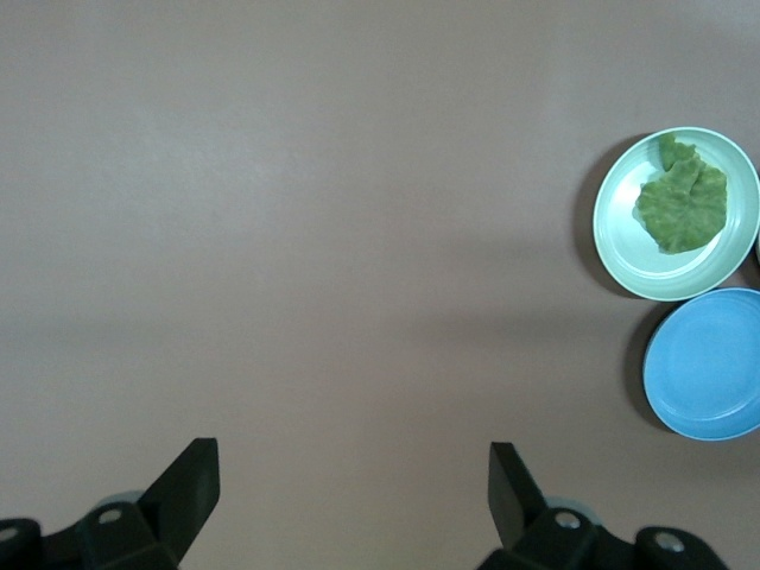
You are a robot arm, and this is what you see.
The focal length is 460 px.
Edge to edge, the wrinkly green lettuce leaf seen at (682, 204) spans 10 centimetres.
